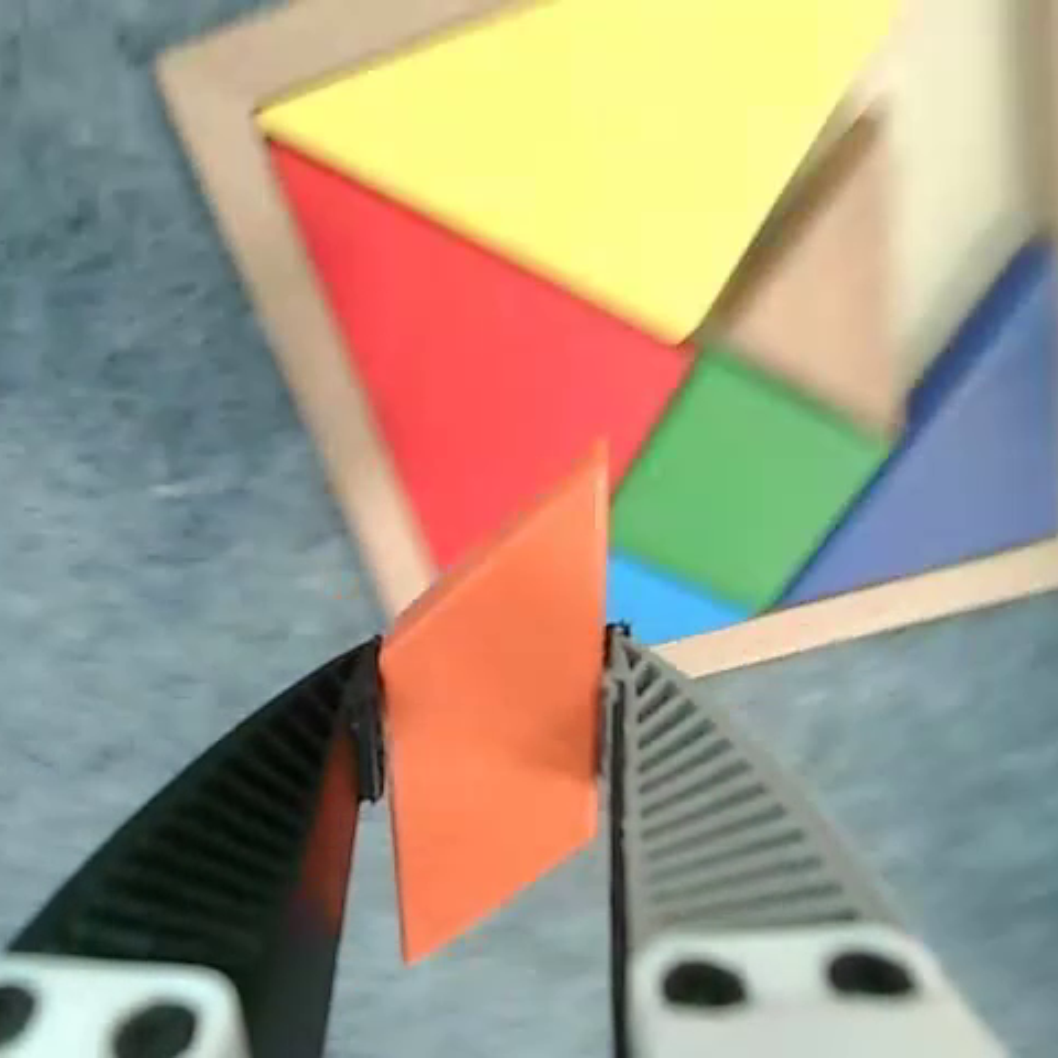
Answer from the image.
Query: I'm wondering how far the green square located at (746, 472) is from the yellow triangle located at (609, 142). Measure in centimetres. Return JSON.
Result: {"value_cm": 5.5}
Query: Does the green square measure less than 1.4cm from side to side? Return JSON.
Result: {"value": false}
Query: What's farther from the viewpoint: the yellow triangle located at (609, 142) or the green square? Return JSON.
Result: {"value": "green square"}
